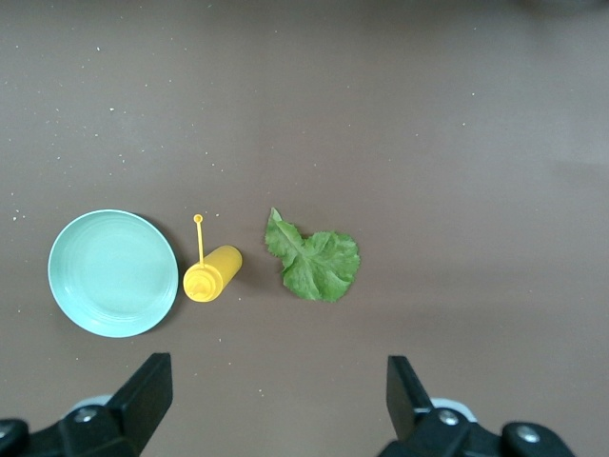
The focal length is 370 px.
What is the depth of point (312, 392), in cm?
60.3
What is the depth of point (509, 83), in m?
0.547
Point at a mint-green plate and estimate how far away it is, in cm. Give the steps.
Position in the image: (112, 266)
Edges: (48, 273), (177, 273)
Span in pixels = 177 − 48 = 129 px
Physical span ≈ 19.5 cm
Distance = focal length × physical span ÷ span in pixels = 370 × 19.5 ÷ 129 = 55.9 cm
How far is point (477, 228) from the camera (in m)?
0.571
